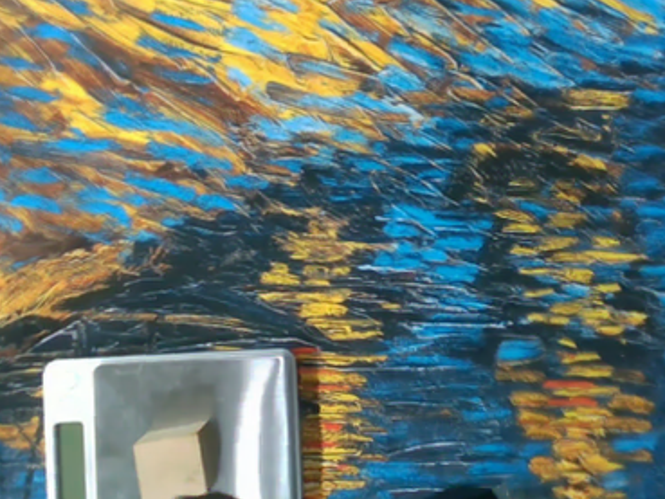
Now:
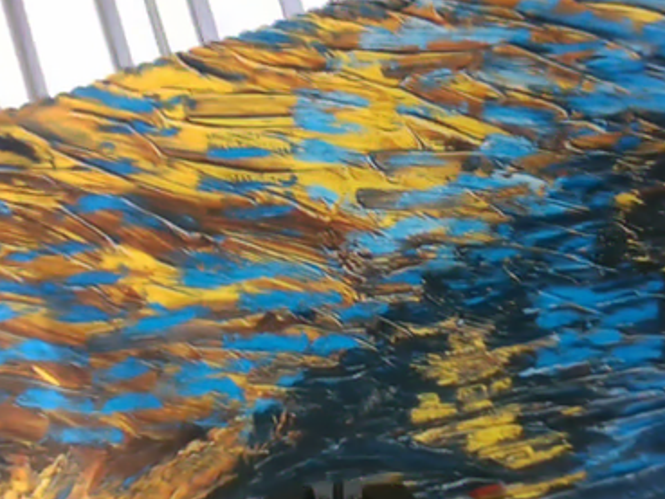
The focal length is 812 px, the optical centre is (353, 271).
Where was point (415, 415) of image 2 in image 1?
[265, 277]
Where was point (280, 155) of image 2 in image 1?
[212, 34]
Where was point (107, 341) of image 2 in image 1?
[29, 148]
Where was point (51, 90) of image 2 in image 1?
out of view
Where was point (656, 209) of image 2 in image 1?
[504, 164]
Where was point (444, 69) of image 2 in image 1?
out of view
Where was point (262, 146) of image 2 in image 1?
[199, 22]
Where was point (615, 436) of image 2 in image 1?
[418, 335]
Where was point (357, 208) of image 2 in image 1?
[265, 96]
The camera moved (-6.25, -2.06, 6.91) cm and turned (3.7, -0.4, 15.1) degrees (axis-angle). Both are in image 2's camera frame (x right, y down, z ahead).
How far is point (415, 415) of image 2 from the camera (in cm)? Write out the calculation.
In image 1: (265, 277)
Lens distortion: small
Without the rotation = (265, 277) rotated by (-3.7, 0.4, -15.1) degrees = (282, 351)
Parallax in x = 282 - 415 = -133 px
Pixels from centre = 282 - 353 = -71 px
Depth = (focal length × move right - pixels from centre × move ahead) / parallax = (812 × (-6.25) - (-71) × 6.91) / (-133) = (-5075 - (-490.61)) / (-133) = -4584.39 / (-133) = 34.5 cm
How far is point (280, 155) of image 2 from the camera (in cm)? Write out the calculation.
In image 1: (212, 34)
Lens distortion: small
Without the rotation = (212, 34) rotated by (-3.7, 0.4, -15.1) degrees = (171, 133)
Parallax in x = 171 - 280 = -109 px
Pixels from centre = 171 - 353 = -182 px
Depth = (focal length × move right - pixels from centre × move ahead) / parallax = (812 × (-6.25) - (-182) × 6.91) / (-109) = (-5075 - (-1257.62)) / (-109) = -3817.38 / (-109) = 35.0 cm
